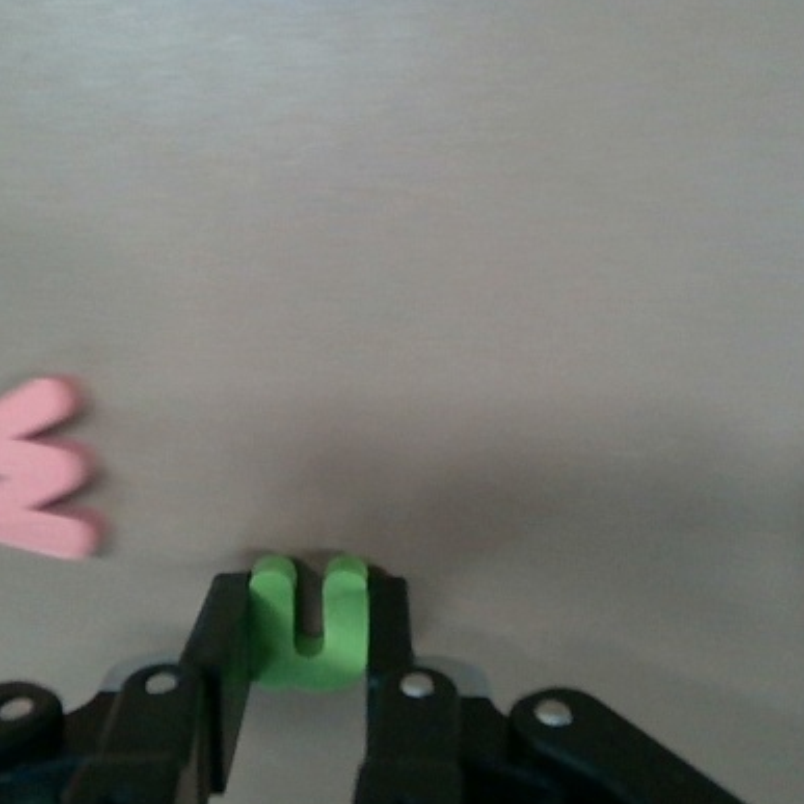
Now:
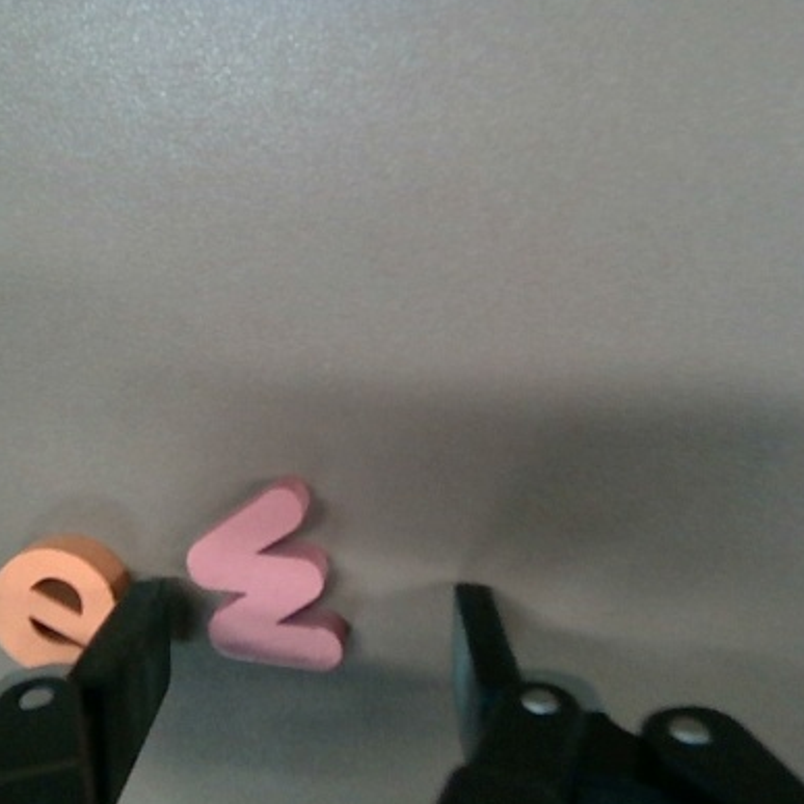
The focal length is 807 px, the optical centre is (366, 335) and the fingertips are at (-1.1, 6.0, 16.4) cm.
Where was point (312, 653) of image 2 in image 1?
[60, 541]
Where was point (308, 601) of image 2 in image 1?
[64, 491]
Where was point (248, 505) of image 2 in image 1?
[15, 393]
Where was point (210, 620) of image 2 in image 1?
out of view
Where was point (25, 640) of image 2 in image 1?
out of view
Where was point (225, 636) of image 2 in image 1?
out of view
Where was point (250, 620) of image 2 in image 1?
[0, 502]
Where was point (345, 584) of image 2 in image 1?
[108, 482]
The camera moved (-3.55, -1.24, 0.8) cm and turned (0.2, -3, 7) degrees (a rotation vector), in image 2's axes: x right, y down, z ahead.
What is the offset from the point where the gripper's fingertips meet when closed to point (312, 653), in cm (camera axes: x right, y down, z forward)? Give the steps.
In image 1: (60, 541)
Lens distortion: small
With the camera's turn undone = (60, 541) rotated by (-0.2, 3, -7) degrees = (134, 573)
Disparity in x = 134 − 312 = -178 px
Pixels from centre = 134 − 366 = -232 px
Depth = (focal length × move right − pixels from centre × move ahead) ÷ disparity = (807 × (-3.55) − (-232) × 0.8) ÷ (-178) = (-2864.85 − (-185.6)) ÷ (-178) = -2679.25 ÷ (-178) = 15.1 cm
Right of the camera = (x − centre x) × depth ÷ focal length = (312 − 366) × 15.1 ÷ 807 = -1.0 cm
Down from the camera = (y − centre y) × depth ÷ focal length = (653 − 335) × 15.1 ÷ 807 = 6.0 cm
Offset = (right, down, depth) − fingertips = (-1.0, 6.0, 15.1) − (-1.1, 6.0, 16.4) = (0.1, 0.0, -1.3) cm
Is that point where the fingertips would close? yes
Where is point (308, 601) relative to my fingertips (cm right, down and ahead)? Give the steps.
In image 1: (64, 491)
Lens distortion: small
With the camera's turn undone = (64, 491) rotated by (-0.2, 3, -7) degrees = (132, 524)
Disparity in x = 132 − 308 = -176 px
Pixels from centre = 132 − 366 = -234 px
Depth = (focal length × move right − pixels from centre × move ahead) ÷ disparity = (807 × (-3.55) − (-234) × 0.8) ÷ (-176) = (-2864.85 − (-187.2)) ÷ (-176) = -2677.65 ÷ (-176) = 15.2 cm
Right of the camera = (x − centre x) × depth ÷ focal length = (308 − 366) × 15.2 ÷ 807 = -1.1 cm
Down from the camera = (y − centre y) × depth ÷ focal length = (601 − 335) × 15.2 ÷ 807 = 5.0 cm
Offset = (right, down, depth) − fingertips = (-1.1, 5.0, 15.2) − (-1.1, 6.0, 16.4) = (0.0, -1.0, -1.2) cm
Is that point where the fingertips would close? maybe
